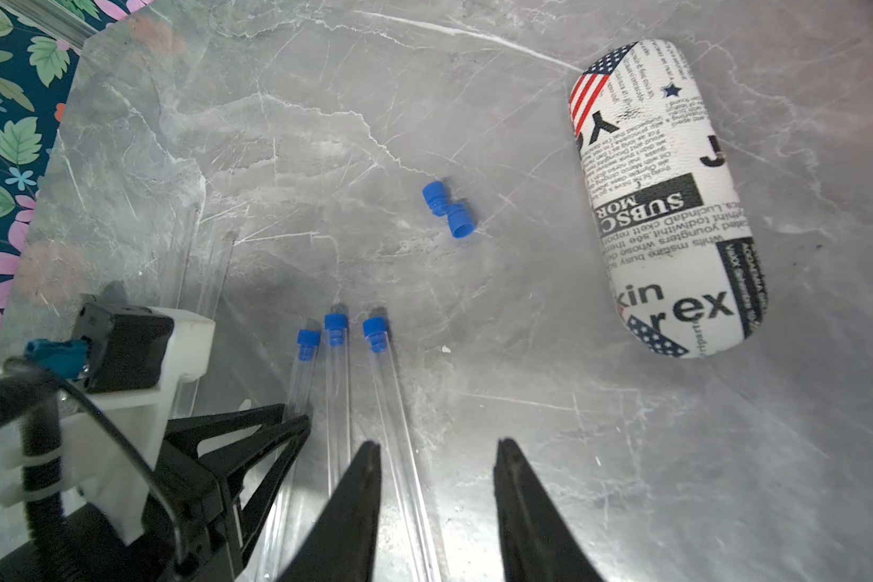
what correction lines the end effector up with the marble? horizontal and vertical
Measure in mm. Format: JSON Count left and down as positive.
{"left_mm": 101, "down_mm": -79}

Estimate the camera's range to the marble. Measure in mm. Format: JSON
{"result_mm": 339}

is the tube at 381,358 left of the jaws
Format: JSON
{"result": true}

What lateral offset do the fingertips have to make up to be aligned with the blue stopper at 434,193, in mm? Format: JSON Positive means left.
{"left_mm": -3}

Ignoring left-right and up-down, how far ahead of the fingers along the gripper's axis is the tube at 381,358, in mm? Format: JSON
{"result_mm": 128}

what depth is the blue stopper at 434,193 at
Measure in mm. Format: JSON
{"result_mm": 244}

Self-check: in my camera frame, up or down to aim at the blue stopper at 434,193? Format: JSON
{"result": "up"}

